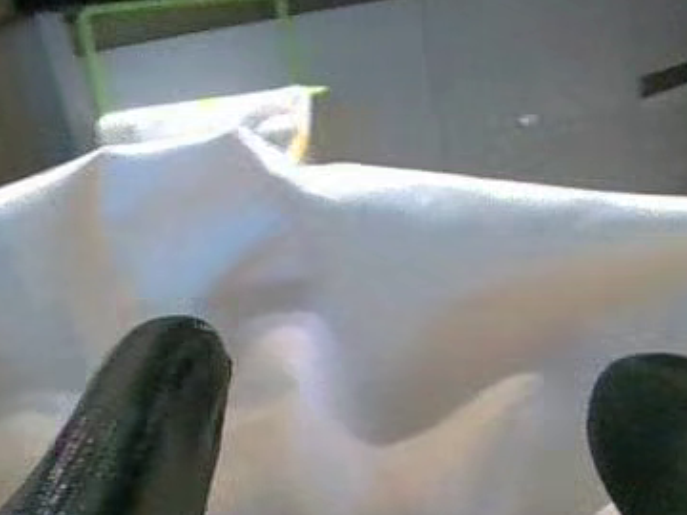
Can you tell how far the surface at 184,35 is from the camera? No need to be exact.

65 centimeters

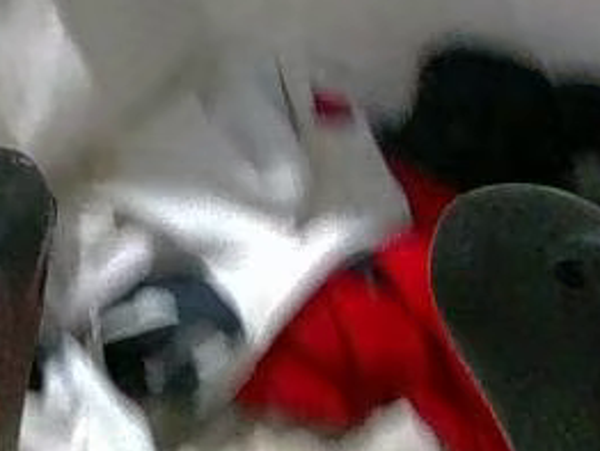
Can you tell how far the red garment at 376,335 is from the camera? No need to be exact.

38 centimeters

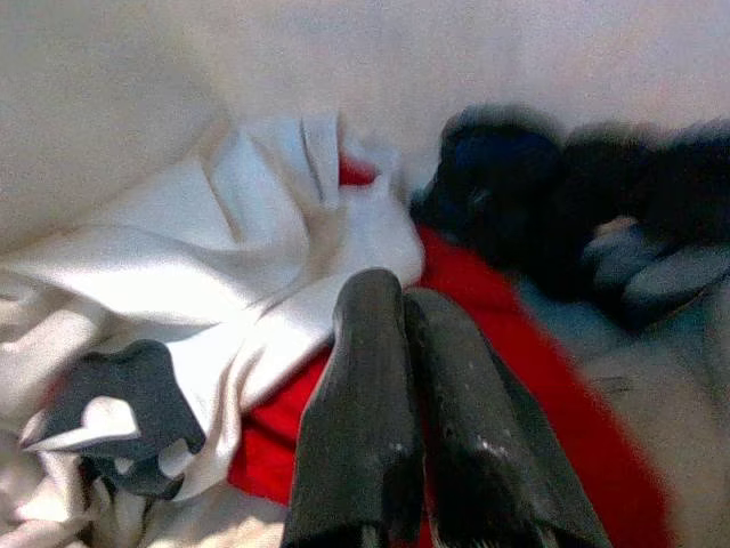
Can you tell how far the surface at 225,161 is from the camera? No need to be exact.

24 centimeters

